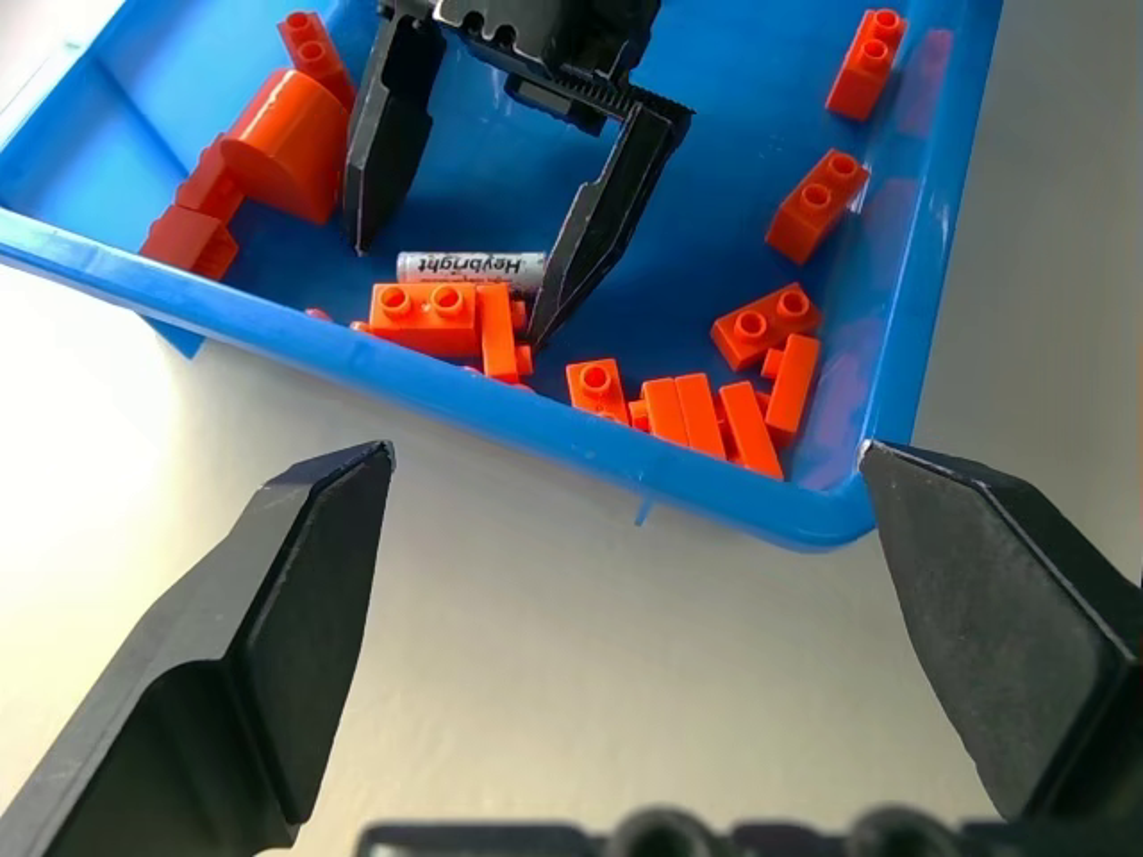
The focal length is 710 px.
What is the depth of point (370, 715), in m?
0.19
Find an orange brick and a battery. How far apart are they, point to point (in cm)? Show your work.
Orange brick: pixel (759, 325), depth ~ 20.5 cm
Battery: pixel (518, 268), depth ~ 20.5 cm
Offset in the image plane ~ 7.2 cm
Depth offset = 20.5 - 20.5 = 0.0 cm
Distance = sqrt(offset in the image plane**2 + depth offset**2) = sqrt(7.2**2 + 0.0**2) = 7.2 cm
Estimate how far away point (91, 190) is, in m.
0.19
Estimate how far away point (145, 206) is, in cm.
20.3
